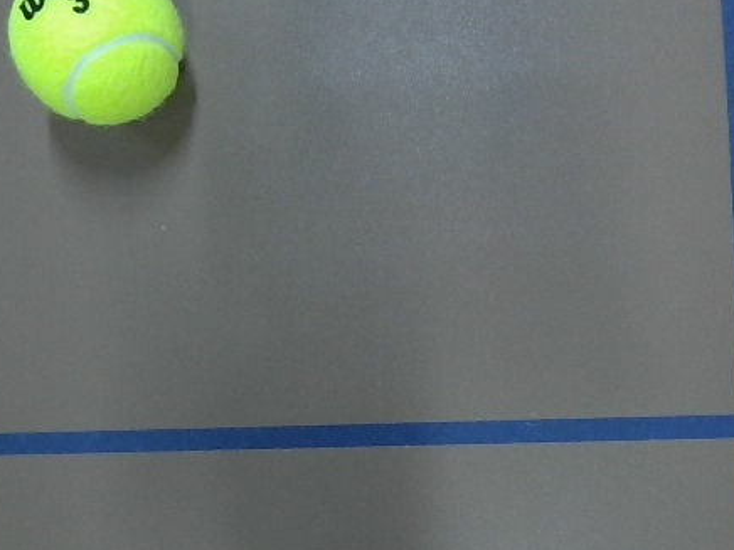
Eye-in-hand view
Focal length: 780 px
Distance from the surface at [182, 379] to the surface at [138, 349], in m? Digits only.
0.025
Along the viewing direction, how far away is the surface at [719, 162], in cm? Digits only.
34.0
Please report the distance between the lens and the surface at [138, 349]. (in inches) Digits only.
13.9
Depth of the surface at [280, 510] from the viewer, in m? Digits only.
0.341
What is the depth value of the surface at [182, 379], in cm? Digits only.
35.1
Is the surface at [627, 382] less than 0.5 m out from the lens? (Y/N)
Y
